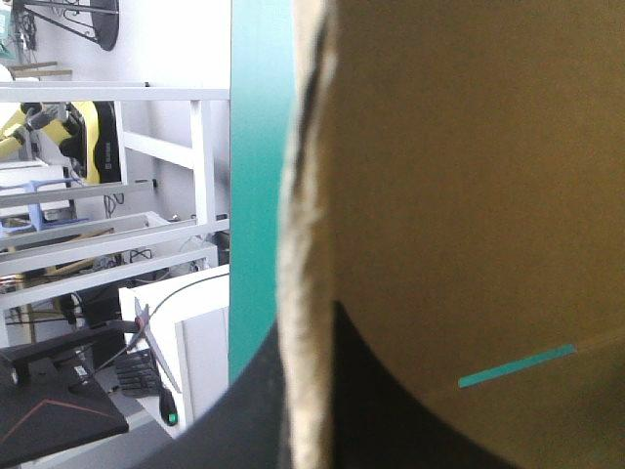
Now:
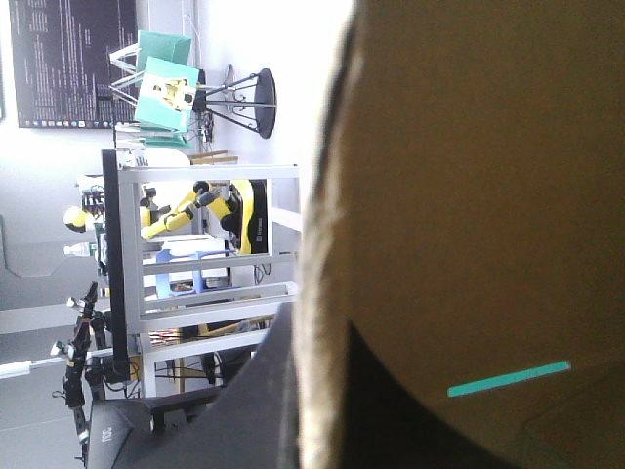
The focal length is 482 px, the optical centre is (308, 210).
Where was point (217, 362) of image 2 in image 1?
[76, 302]
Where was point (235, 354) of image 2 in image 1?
[96, 291]
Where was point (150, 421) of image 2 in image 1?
[12, 374]
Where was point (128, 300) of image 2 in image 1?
out of view
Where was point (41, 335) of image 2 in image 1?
out of view
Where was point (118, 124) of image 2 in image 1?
out of view
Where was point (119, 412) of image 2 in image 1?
out of view
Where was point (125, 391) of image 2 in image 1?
out of view
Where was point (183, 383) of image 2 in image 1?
[33, 328]
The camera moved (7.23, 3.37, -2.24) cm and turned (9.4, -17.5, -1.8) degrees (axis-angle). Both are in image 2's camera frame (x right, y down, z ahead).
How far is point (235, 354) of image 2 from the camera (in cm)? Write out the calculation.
Same point in image 1: (96, 291)
Lens distortion: small
Corrected for the turn = (96, 291) rotated by (-9.4, 17.5, 1.8) degrees = (247, 361)
Parallax in x = 247 − 235 = 12 px
Pixels from centre = 247 − 308 = -61 px
Depth = (focal length × move right − pixels from centre × move ahead) ÷ parallax = (482 × 7.23 − (-61) × (-2.24)) ÷ 12 = (3484.86 − 136.64) ÷ 12 = 3348.22 ÷ 12 = 279.0 cm
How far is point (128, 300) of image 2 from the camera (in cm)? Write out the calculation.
Same point in image 1: out of view, so can't triangulate
Estimated depth ≈ 207.8 cm
